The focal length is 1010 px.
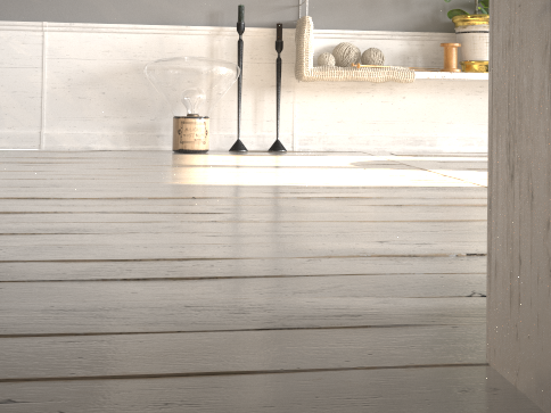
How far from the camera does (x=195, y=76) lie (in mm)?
4399

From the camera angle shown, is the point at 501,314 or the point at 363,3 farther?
the point at 363,3

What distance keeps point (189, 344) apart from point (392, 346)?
0.19 metres

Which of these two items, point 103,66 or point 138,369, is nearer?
point 138,369

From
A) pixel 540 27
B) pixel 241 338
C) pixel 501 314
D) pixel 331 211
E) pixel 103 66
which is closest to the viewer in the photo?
pixel 540 27

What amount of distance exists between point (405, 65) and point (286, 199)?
2.65 m

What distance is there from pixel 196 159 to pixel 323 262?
2.61 m

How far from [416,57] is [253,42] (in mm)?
814

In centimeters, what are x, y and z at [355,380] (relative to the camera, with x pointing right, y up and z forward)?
(7, -14, 87)

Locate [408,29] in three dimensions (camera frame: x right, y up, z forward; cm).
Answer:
(66, 88, 492)

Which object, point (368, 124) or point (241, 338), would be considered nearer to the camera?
point (241, 338)

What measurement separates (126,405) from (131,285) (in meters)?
0.52

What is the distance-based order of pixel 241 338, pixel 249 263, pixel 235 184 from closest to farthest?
1. pixel 241 338
2. pixel 249 263
3. pixel 235 184

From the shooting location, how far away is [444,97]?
16.3ft

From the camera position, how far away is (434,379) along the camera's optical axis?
87 cm

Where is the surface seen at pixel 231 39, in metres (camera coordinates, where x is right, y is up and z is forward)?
(-0.21, 0.81, 4.85)

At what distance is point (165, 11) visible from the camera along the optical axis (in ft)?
15.8

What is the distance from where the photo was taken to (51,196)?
8.08 ft

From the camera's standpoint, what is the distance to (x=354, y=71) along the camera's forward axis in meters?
4.60

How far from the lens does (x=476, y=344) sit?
990 millimetres

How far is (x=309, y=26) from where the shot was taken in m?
4.57

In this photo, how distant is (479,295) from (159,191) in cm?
147

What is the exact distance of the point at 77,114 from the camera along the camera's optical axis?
15.8 feet
